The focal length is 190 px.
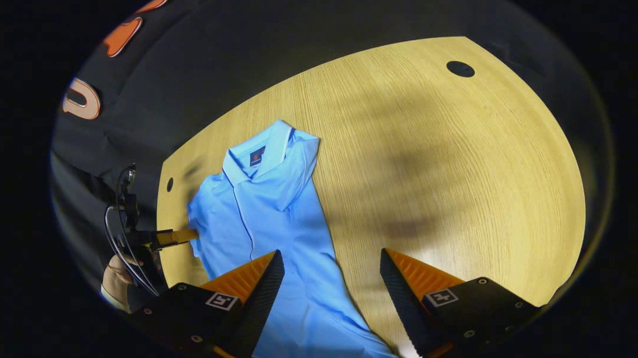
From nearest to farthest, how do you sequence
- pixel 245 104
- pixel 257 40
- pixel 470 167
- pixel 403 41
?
pixel 470 167 → pixel 257 40 → pixel 403 41 → pixel 245 104

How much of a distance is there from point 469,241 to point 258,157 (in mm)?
365

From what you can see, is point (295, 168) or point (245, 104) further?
point (245, 104)

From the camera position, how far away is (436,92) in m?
0.230

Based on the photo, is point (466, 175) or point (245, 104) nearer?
point (466, 175)

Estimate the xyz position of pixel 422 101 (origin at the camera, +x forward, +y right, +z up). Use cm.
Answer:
(23.7, 15.9, 13.7)

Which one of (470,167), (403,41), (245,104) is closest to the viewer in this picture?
(470,167)

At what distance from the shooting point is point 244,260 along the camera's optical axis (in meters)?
0.277

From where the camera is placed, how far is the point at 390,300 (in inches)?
6.91

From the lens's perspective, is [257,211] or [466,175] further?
[257,211]

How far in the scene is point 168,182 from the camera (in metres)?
0.506

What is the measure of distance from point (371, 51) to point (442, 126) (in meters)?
0.270

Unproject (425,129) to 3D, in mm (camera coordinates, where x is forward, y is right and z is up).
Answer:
(224, 147, 78)

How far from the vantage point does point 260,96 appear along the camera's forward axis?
0.414 m

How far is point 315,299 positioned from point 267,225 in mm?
143

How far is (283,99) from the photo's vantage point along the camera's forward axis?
14.48 inches

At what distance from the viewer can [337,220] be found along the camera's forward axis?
0.240m

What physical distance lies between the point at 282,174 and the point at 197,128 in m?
0.416

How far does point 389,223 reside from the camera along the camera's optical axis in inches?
8.29

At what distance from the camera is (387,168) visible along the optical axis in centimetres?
23.3

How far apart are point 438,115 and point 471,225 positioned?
17.7 centimetres

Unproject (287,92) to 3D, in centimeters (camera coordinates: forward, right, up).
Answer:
(37.3, -7.2, 21.7)

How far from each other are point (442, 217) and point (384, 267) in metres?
0.113
